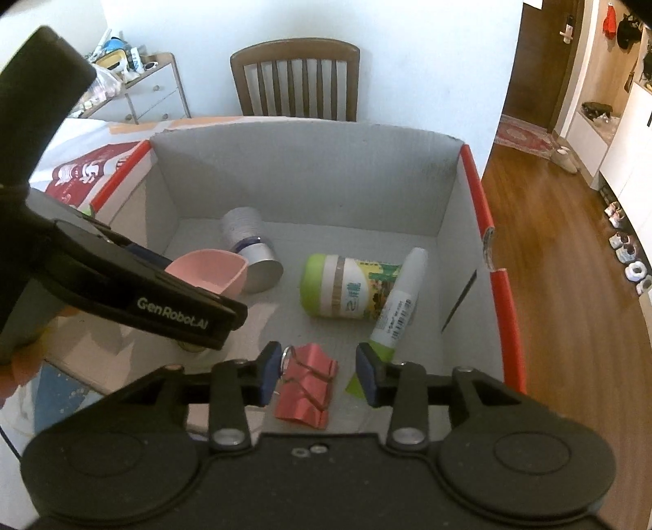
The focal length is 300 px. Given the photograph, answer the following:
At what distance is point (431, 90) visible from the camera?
35.83 inches

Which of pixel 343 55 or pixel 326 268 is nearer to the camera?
pixel 326 268

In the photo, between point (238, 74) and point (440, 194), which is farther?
point (238, 74)

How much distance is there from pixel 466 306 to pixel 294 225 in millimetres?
185

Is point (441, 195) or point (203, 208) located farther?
point (203, 208)

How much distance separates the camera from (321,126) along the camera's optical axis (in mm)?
221

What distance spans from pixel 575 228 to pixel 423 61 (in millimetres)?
1376

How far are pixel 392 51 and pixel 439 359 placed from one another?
1.020 metres

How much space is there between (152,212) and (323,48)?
0.913 m

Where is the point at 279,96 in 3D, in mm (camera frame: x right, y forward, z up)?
(-176, 1030, 649)

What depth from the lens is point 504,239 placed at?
1.318 metres

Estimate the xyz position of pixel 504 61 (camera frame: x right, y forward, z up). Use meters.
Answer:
(0.608, 0.728, 0.699)

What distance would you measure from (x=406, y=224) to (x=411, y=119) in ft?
3.071

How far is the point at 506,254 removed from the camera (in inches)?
49.74

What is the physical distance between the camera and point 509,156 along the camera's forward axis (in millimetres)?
1788

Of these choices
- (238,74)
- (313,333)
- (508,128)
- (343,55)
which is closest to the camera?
(313,333)

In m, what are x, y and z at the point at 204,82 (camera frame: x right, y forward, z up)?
(-0.505, 1.042, 0.778)

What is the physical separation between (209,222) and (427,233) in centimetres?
22.3

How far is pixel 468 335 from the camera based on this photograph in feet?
0.524

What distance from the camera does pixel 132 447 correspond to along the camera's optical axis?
0.044 meters

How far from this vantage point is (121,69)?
0.761 m

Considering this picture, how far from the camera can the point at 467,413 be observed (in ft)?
0.207

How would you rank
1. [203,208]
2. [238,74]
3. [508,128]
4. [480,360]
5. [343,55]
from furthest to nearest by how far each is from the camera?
1. [508,128]
2. [238,74]
3. [343,55]
4. [203,208]
5. [480,360]
